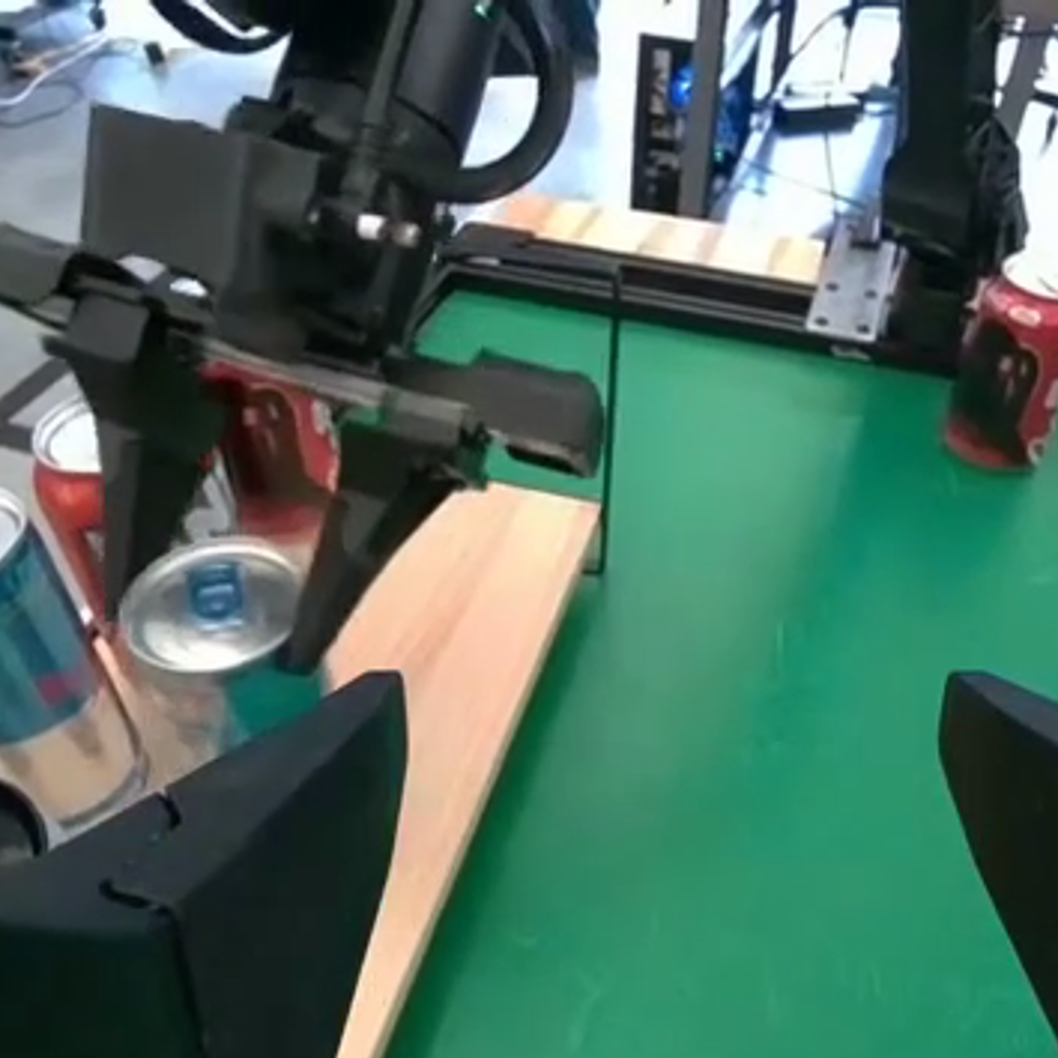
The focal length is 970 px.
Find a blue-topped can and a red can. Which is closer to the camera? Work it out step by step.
Blue-topped can: at (207, 608), depth ≈ 27.3 cm
Red can: at (1038, 303), depth ≈ 53.7 cm
Compare the depths: 27.3 < 53.7
Closer to the camera: blue-topped can
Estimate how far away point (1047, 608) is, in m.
0.52
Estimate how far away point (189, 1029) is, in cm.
6.1
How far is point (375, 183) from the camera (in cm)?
23.5
